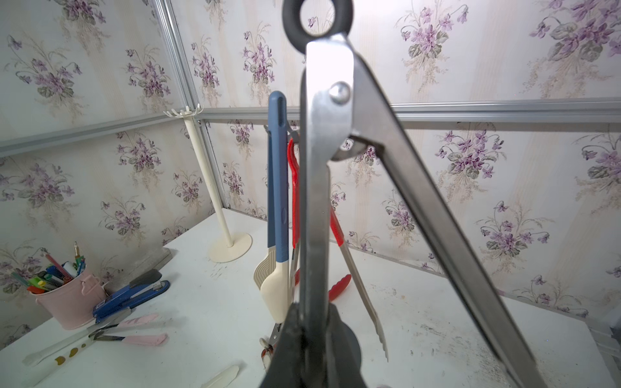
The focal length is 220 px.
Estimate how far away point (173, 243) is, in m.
0.77
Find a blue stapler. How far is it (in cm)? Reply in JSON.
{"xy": [145, 287], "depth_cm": 57.1}
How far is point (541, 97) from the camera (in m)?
0.40
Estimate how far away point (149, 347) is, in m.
0.47
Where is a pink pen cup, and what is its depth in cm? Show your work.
Location: (70, 302)
Edges: (64, 284), (83, 325)
Size in pixels = sqrt((83 - 64)^2 + (325 - 284)^2) = 45 px
Real size: about 11.0 cm
Depth = focal length * real size / size in pixels = 220 * 11.0 / 45 = 53.8 cm
